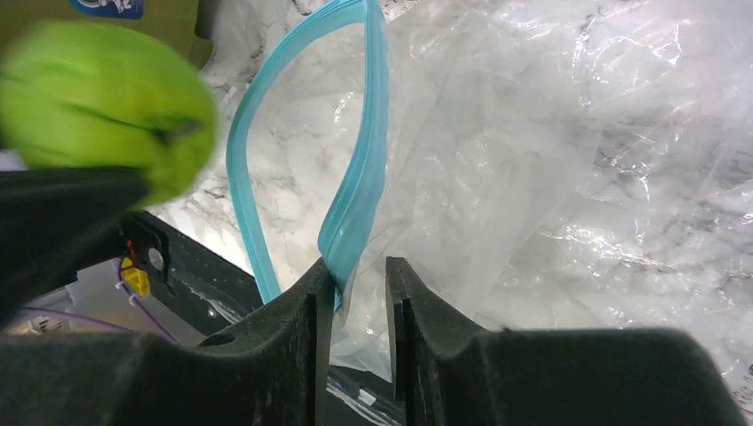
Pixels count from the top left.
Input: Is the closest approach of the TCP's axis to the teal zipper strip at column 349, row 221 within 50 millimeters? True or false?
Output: true
